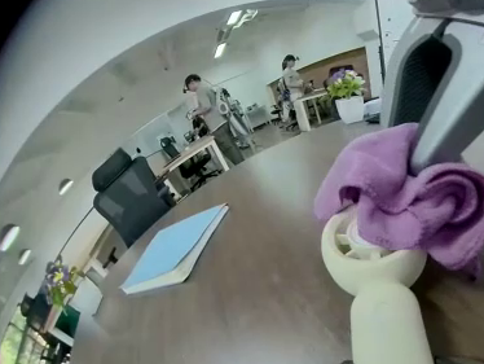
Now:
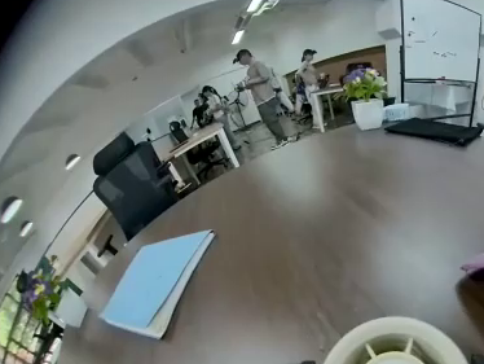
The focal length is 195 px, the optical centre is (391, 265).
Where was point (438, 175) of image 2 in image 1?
hidden
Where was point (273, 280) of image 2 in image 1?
[282, 224]
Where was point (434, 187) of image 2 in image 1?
hidden
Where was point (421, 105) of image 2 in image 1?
hidden
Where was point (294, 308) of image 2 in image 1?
[298, 236]
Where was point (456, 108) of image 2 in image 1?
hidden
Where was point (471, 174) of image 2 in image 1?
hidden
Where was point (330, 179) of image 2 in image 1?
[322, 160]
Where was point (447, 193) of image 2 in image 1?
hidden
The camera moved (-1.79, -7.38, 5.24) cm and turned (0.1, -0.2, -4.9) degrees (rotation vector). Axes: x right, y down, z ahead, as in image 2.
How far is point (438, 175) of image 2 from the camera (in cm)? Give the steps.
Match in image 1: hidden, so can't triangulate
Depth by eye ≈ 26.4 cm
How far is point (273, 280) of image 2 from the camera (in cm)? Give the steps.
Match in image 1: (282, 224)
Lens distortion: too large to triangulate
Depth by eye ≈ 16.2 cm
